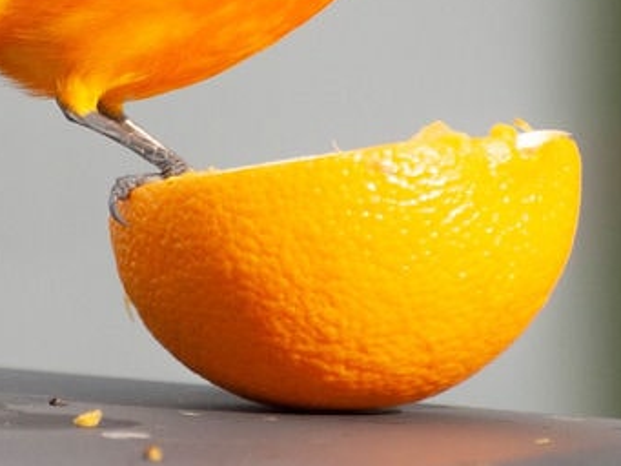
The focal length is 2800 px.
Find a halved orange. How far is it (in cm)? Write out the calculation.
Position in the image: (352, 263)
Edge pixels: (130, 299), (574, 226)
Size in pixels = √((574 - 130)² + (299 - 226)²) = 450 px
Actual size ≈ 7.9 cm
Depth = focal length × actual size / size in pixels = 2800 × 7.9 / 450 = 49.2 cm
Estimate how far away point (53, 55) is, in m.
0.559
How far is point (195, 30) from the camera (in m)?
0.556
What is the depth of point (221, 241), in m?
0.489
